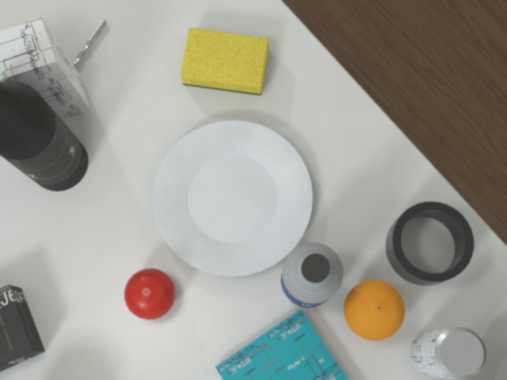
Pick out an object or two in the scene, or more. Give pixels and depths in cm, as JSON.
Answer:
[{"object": "bottle", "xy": [311, 275], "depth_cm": 74.9}]

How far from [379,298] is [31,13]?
1.947 ft

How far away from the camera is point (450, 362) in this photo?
0.730 m

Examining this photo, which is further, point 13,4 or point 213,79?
point 13,4

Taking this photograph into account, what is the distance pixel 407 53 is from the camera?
1.656 m

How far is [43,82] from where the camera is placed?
817 mm

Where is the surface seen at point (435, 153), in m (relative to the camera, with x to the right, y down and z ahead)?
(0.406, -0.081, 1.601)

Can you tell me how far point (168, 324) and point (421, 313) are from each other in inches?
12.14

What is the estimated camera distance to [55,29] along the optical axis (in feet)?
3.161

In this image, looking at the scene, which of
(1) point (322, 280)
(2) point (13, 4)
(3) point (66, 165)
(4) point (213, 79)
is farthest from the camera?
(2) point (13, 4)

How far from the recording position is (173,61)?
951 millimetres

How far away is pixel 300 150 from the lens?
0.922 m

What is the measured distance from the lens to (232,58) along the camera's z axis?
36.08 inches

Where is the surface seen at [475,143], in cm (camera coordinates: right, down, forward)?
(49.8, -10.4, 160.5)

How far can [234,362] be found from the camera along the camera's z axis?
84.8cm

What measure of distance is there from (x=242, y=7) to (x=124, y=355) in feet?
1.574

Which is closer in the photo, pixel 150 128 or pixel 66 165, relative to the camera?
pixel 66 165

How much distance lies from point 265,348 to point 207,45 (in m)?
0.388
